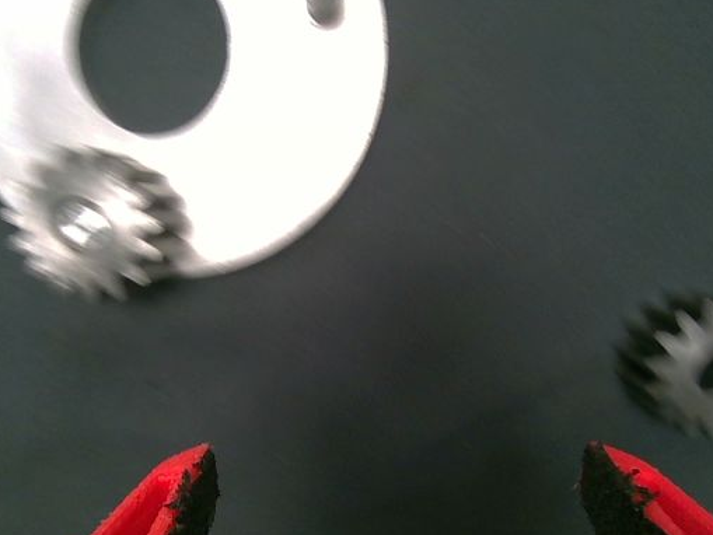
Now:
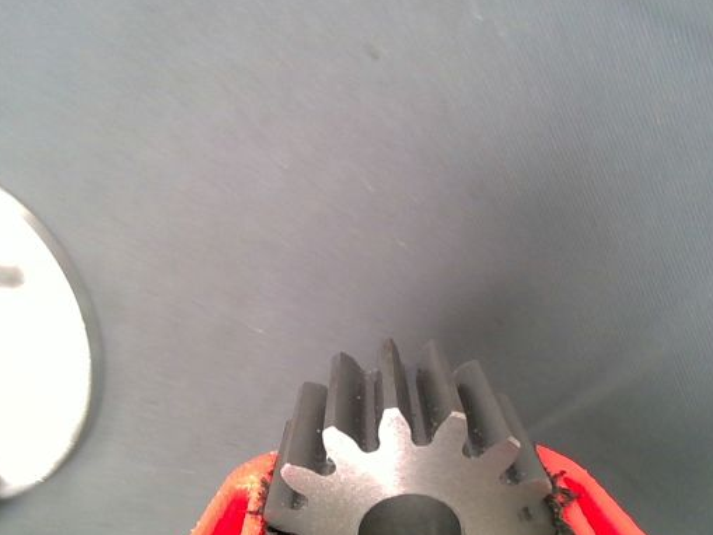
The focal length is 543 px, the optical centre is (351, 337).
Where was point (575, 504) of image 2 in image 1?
on the gripper
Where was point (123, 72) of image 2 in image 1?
out of view
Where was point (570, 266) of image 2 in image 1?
out of view
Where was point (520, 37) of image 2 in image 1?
out of view
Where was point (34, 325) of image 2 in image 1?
[325, 84]
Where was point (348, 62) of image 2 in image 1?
out of view
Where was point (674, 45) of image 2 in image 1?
out of view
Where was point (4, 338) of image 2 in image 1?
[282, 88]
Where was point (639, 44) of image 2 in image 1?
out of view
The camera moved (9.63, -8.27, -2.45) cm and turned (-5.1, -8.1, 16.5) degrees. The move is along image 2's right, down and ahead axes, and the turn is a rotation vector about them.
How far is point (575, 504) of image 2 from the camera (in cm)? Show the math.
In image 1: it moves with the camera, so can't triangulate
Estimated depth: about 7.5 cm
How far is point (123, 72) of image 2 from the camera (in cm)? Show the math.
In image 1: out of view, so can't triangulate
Estimated depth: about 15.7 cm
